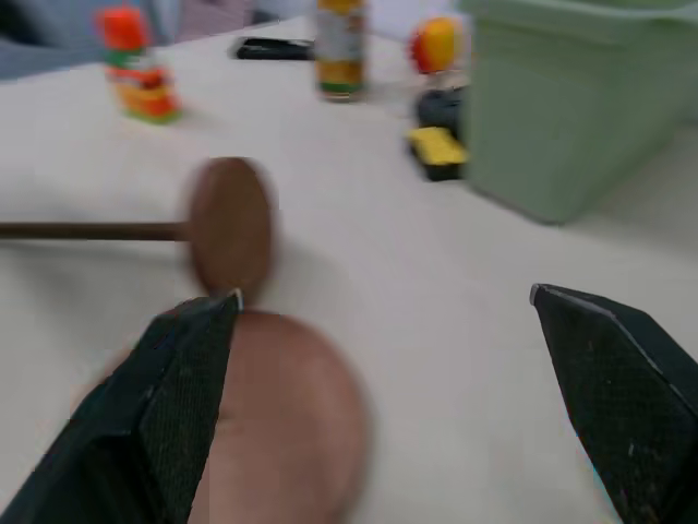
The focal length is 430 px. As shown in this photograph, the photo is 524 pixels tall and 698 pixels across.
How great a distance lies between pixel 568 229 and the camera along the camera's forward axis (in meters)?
0.32

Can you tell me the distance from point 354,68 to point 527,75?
244mm

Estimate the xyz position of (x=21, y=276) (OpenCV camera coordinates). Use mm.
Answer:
(-225, 10, 292)

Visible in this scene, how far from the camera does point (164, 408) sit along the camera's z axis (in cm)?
6.2

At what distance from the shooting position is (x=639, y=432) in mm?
65

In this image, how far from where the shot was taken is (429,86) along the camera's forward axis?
509 millimetres

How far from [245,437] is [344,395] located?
0.162ft

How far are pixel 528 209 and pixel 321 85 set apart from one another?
282 mm

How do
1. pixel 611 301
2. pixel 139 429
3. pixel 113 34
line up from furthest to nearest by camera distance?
1. pixel 113 34
2. pixel 611 301
3. pixel 139 429

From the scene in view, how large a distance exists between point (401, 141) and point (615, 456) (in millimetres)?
387

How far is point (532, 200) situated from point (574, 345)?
0.24 metres

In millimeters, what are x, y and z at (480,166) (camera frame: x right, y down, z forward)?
(101, -73, 324)

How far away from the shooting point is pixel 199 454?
0.250 feet

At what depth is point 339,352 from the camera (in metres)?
0.24

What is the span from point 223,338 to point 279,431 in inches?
4.88

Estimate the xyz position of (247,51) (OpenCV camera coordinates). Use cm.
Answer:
(-14.3, -30.3, 61.2)

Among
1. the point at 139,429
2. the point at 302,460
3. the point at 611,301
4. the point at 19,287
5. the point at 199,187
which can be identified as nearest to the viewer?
the point at 139,429

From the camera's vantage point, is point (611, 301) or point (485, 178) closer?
point (611, 301)

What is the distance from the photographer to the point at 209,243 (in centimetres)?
22.3

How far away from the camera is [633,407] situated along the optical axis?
0.07 m

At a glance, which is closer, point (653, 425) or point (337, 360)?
point (653, 425)

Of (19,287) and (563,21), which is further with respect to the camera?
(19,287)

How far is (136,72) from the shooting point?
0.43m
